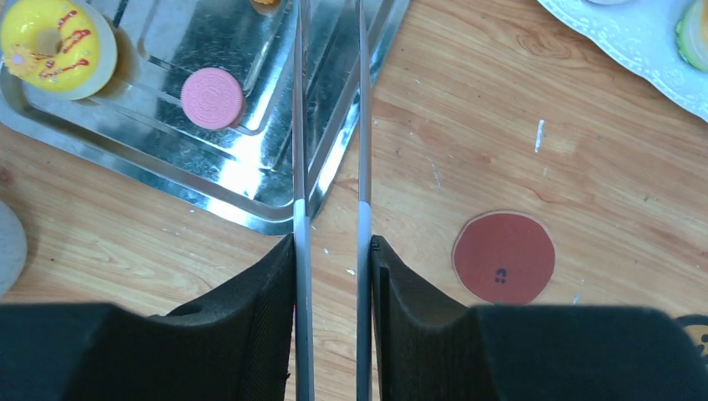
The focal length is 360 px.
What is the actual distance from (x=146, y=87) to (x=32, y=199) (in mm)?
123

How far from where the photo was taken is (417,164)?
285 millimetres

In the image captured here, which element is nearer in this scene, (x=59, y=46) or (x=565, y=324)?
(x=565, y=324)

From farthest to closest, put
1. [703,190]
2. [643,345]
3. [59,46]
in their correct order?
[703,190] > [59,46] > [643,345]

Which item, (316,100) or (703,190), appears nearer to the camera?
(316,100)

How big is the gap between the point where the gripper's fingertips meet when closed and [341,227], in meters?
0.137

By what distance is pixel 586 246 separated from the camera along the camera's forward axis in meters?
0.298

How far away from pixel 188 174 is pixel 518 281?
27.9cm

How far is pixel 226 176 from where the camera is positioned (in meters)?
0.278

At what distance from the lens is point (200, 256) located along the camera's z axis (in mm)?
282

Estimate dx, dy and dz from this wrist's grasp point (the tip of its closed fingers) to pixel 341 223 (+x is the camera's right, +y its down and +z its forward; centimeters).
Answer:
(-0.2, 0.0, 13.7)

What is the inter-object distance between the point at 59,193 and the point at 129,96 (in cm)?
9.2

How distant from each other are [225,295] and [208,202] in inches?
7.92

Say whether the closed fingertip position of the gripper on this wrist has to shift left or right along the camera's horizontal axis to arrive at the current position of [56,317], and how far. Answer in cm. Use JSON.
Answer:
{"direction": "left", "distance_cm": 2.2}

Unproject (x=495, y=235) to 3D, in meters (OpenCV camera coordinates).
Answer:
(0.118, 0.030, 0.293)

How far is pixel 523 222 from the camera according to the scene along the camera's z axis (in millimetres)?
293

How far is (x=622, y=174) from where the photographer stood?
294 millimetres

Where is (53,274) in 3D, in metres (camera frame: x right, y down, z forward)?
(-0.232, 0.059, 0.278)

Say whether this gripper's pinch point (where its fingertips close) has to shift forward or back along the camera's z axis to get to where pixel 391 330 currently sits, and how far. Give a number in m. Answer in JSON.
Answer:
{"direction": "back", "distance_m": 0.067}

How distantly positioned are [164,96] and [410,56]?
0.628ft

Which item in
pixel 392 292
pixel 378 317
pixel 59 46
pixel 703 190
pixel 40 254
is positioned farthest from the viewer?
pixel 703 190

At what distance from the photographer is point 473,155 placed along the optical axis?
287 millimetres

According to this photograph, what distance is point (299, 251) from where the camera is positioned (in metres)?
0.127

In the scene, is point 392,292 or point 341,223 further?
point 341,223

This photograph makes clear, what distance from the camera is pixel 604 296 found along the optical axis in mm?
302

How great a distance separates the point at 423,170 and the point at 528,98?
10.2cm

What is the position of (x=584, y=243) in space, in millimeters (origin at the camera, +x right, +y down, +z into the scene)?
(196, 38, 298)
